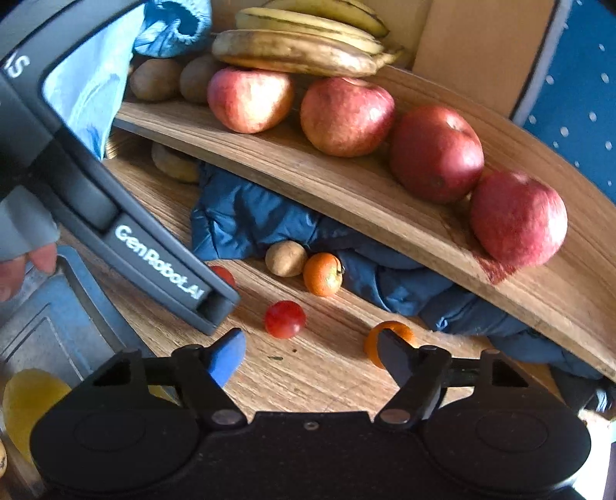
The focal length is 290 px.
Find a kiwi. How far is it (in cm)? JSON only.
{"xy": [286, 259], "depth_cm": 19.7}
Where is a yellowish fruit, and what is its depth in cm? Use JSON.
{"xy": [173, 164], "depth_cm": 24.6}
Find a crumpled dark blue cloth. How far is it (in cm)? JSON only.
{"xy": [250, 219], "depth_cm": 20.2}
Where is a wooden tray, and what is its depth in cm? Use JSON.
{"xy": [346, 189], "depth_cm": 18.0}
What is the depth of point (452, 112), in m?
0.160
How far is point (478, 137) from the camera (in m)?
0.182
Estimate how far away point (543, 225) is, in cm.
12.3
